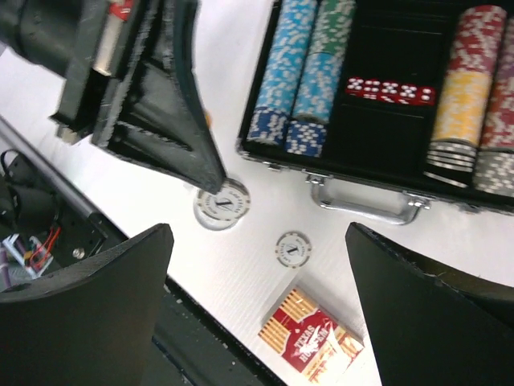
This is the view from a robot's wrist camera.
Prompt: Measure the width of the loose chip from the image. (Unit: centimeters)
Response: Roughly 4.0 centimeters

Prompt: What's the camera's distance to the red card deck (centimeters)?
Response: Roughly 32.5 centimeters

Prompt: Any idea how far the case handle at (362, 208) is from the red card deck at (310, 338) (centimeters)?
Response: Roughly 14.7 centimeters

